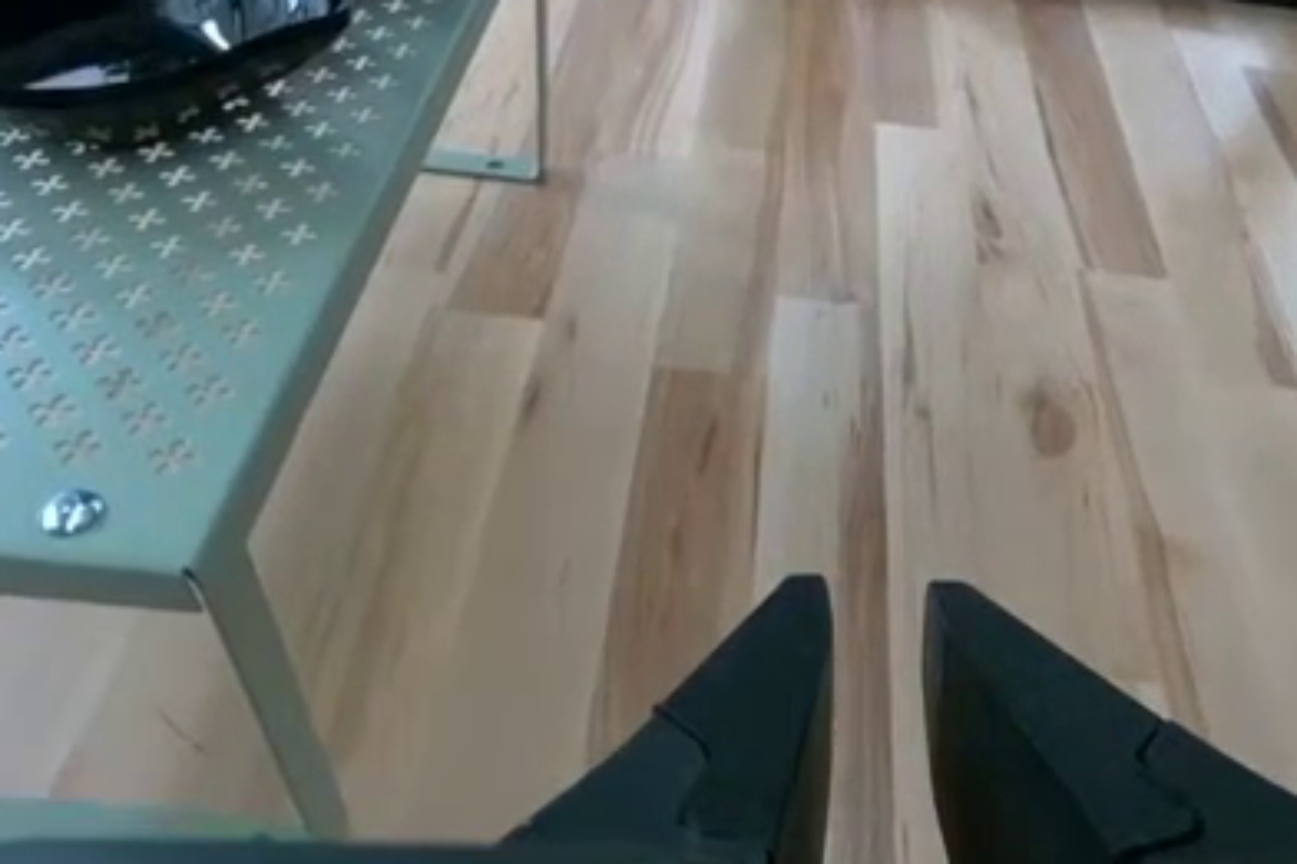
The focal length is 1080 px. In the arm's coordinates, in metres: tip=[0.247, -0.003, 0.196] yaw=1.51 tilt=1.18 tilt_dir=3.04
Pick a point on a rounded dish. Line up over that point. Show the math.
Rounded dish: at (64, 8)
Spot straight below the gripper: below the image
Gap right in the image ≈ -0.178 m
Gap up in the image ≈ 0.178 m
Image right, in the arm's axes = (cos(yaw), sin(yaw)) = (cos(1.51), sin(1.51)) = (0.061, 0.998)
Image up, in the arm's axes = (-sin(yaw), cos(yaw)) = (-0.998, 0.061)
Move = gap right × image right + gap up × image up = -0.178 × (0.061, 0.998) + 0.178 × (-0.998, 0.061) = (-0.189, -0.167) m
Target = tip + move = (0.247, -0.003) + (-0.189, -0.167) = (0.058, -0.170) m
Distance to move = √((-0.189)² + (-0.167)²) = 0.252 m
Already lined up (within 0.02 m)? 0.252 ≥ 0.02, so no
